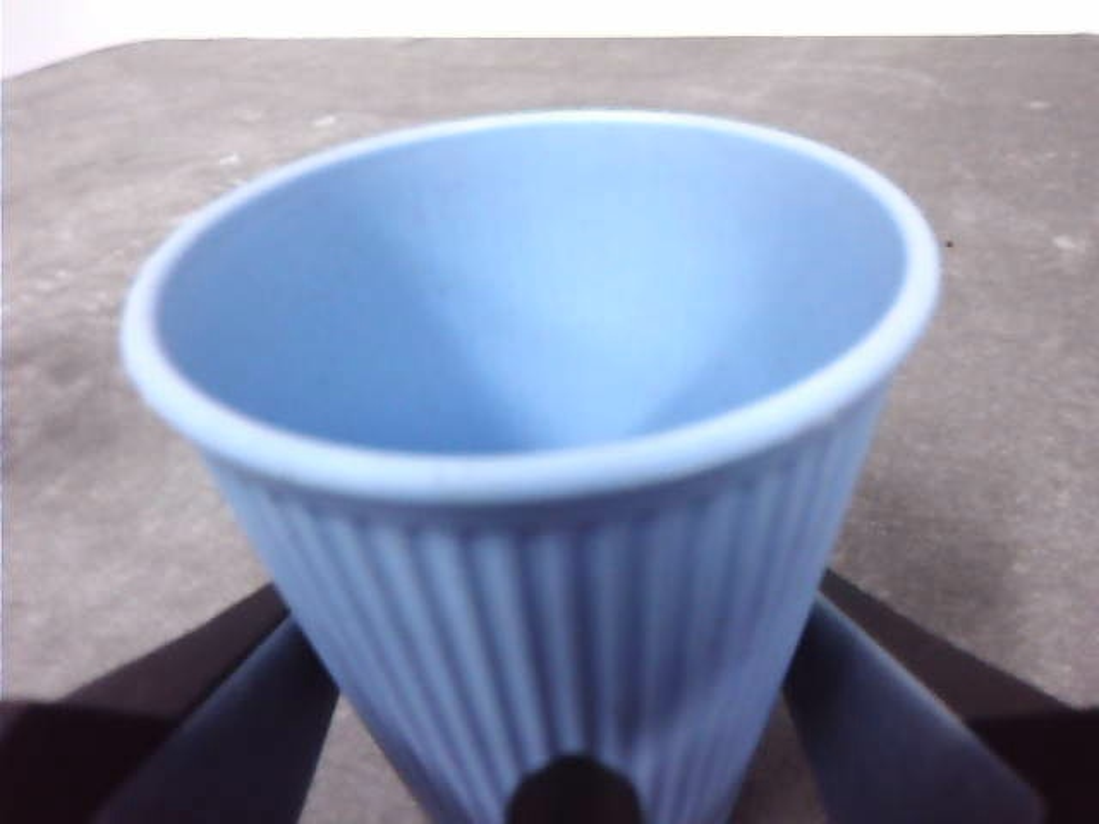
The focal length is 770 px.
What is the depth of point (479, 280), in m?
0.117
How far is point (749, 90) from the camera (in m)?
0.466
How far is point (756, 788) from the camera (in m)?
0.140
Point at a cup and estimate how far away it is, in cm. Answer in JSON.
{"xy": [524, 385], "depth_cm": 12.6}
